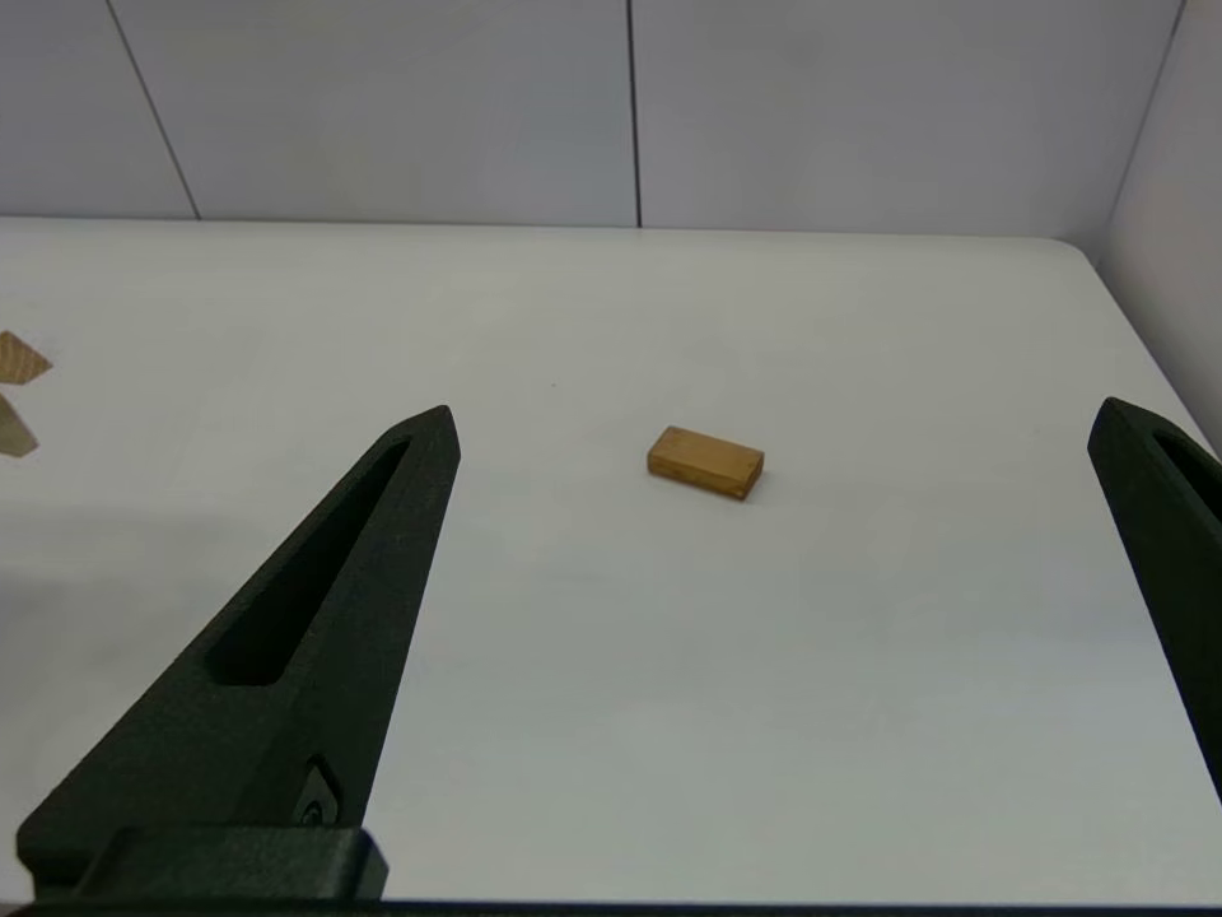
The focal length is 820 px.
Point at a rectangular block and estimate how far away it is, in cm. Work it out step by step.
Location: (705, 462)
Endpoints: (652, 446), (759, 478)
Span in pixels = √((759 - 652)² + (478 - 446)²) = 112 px
Actual span ≈ 6.2 cm
Distance = focal length × actual span / span in pixels = 820 × 6.2 / 112 = 45.4 cm
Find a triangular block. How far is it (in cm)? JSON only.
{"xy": [5, 359], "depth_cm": 53.9}
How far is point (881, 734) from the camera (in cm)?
33.4
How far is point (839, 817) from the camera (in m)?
0.307
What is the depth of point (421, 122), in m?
0.661
